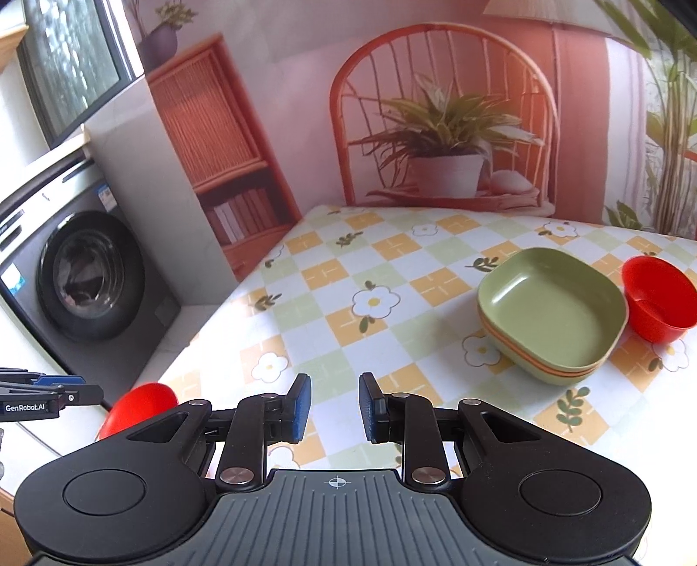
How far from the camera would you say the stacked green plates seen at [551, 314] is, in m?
0.322 meters.

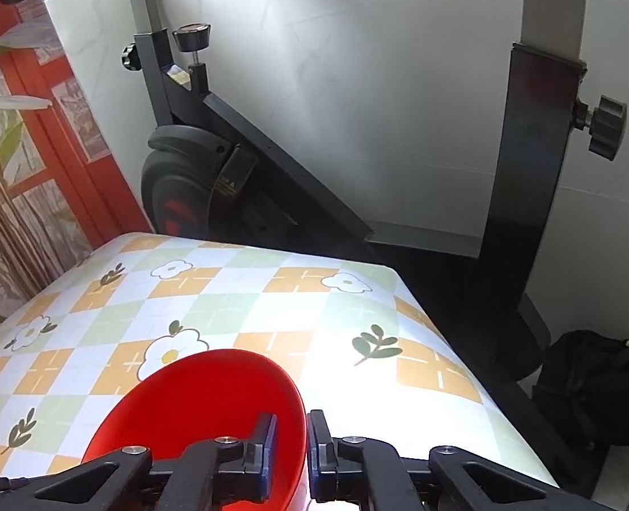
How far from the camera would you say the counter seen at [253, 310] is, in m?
0.357 meters.

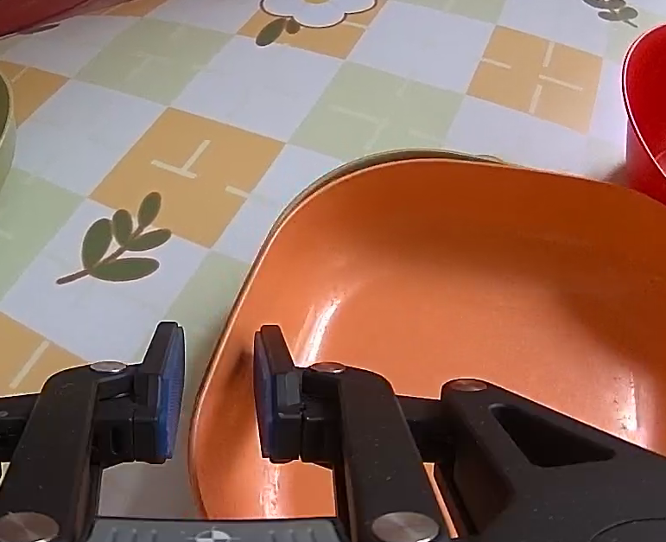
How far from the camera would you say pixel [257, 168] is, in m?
0.250 meters.

